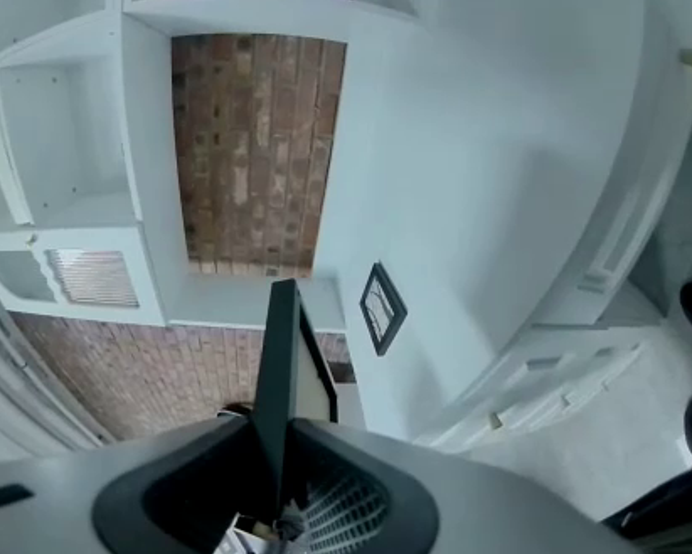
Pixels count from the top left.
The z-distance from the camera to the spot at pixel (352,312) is 69.1 centimeters.
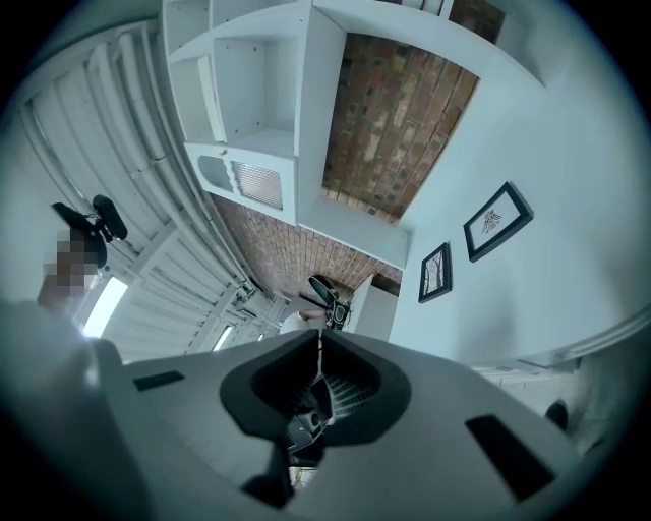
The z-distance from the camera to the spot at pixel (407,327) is 41.0 centimeters.
